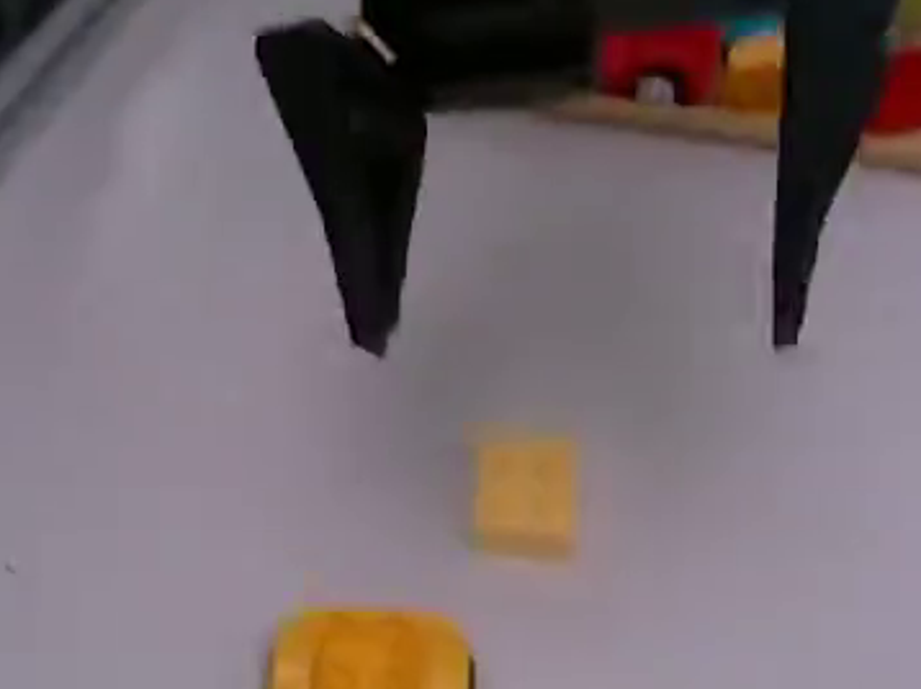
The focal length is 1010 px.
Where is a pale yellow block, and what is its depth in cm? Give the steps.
Pixel: (528, 471)
Endpoints: (526, 435), (526, 554)
Apparent size = 554 − 435 = 119 px
Real size ≈ 4.0 cm
Distance = focal length × real size / apparent size = 1010 × 4.0 / 119 = 33.9 cm
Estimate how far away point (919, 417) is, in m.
0.369
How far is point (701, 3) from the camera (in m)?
0.219
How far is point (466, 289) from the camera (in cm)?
41.0
